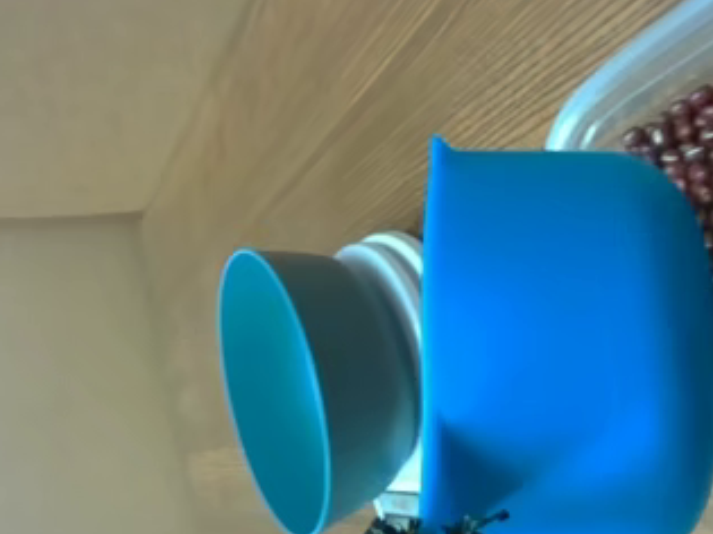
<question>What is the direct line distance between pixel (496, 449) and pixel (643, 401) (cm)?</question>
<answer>About 2.2 cm.</answer>
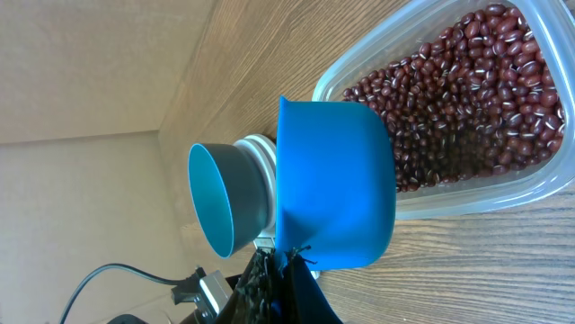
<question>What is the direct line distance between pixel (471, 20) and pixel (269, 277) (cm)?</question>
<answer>About 17.3 cm.</answer>
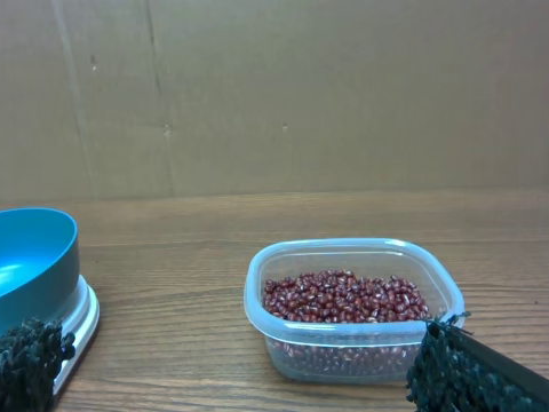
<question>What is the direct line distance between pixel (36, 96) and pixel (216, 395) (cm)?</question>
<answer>About 53.9 cm.</answer>
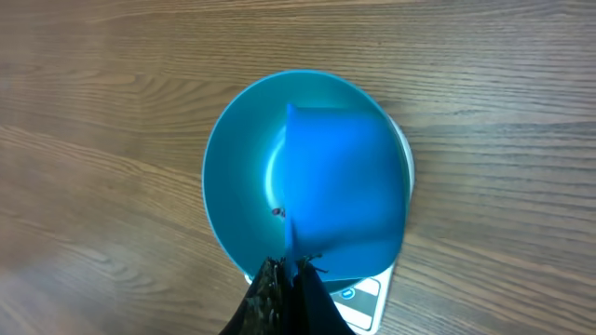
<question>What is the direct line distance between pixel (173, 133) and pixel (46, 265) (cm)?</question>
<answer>About 38.5 cm.</answer>
